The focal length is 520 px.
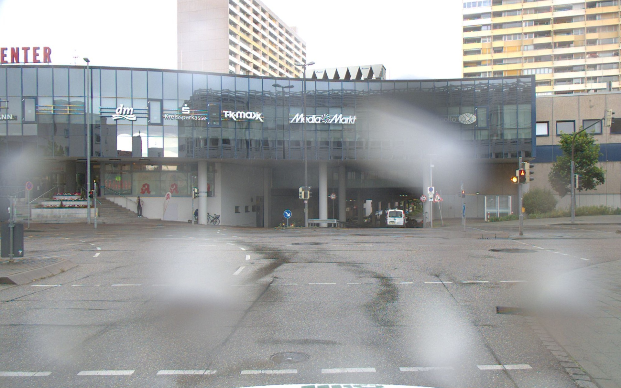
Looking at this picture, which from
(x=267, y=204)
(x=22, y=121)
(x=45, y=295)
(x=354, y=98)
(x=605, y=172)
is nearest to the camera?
(x=45, y=295)

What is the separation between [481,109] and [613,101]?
1452 centimetres

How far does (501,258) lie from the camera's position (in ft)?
44.4

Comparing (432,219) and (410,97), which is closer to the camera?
(410,97)

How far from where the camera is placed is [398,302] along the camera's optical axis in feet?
25.3

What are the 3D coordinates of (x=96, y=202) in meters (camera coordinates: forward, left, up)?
(38.09, 15.97, -0.84)

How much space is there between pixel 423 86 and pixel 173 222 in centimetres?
2528

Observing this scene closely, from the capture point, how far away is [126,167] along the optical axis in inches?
1967

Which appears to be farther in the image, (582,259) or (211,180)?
(211,180)

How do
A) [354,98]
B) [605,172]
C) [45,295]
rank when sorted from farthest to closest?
[605,172]
[354,98]
[45,295]

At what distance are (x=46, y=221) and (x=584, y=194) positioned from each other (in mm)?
48864

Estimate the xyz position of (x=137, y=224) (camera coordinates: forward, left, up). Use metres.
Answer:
(42.50, 14.46, -2.63)

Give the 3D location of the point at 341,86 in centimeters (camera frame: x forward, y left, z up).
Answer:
(4719, -231, 897)

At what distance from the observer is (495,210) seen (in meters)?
49.6

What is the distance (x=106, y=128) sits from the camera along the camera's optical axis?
138 ft

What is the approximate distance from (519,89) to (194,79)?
93.0ft

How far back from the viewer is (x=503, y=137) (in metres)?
46.7

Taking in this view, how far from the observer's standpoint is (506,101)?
46603 mm

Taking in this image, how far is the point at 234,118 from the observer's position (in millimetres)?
44619

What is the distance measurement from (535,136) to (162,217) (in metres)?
34.1

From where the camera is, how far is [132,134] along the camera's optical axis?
42.3 m

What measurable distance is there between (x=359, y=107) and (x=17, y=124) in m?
27.4

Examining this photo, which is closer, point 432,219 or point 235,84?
point 235,84
